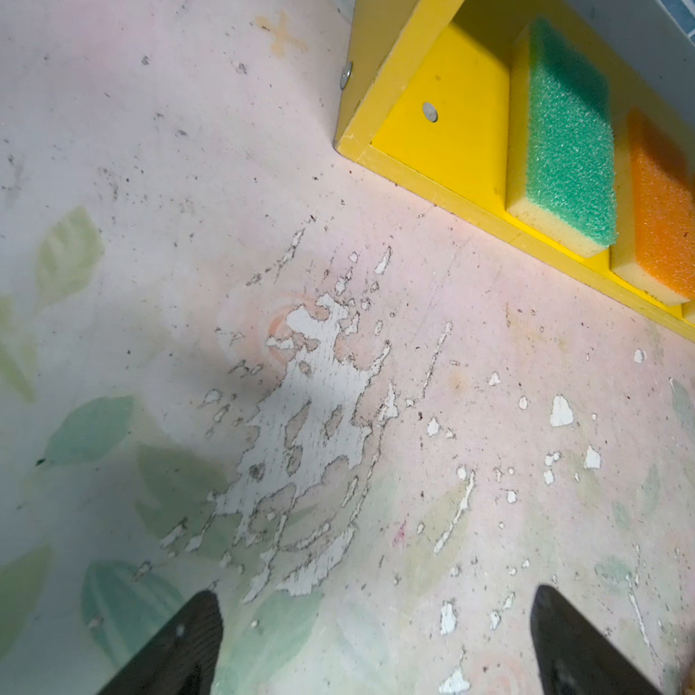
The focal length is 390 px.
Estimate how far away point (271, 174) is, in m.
0.17
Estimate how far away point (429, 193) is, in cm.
20.1
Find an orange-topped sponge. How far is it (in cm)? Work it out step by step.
Position in the image: (655, 252)
Opposite edges: (655, 126), (655, 297)
Span in the image = 297 - 126 = 171 px
Real span ≈ 11.5 cm
Depth = focal length · real span / span in the image = 390 · 11.5 / 171 = 26.2 cm
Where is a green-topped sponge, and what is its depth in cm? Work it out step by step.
Position in the image: (562, 141)
Opposite edges: (561, 36), (561, 244)
Span in the image = 244 - 36 = 208 px
Real span ≈ 11.7 cm
Depth = focal length · real span / span in the image = 390 · 11.7 / 208 = 21.9 cm
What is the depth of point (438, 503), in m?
0.18
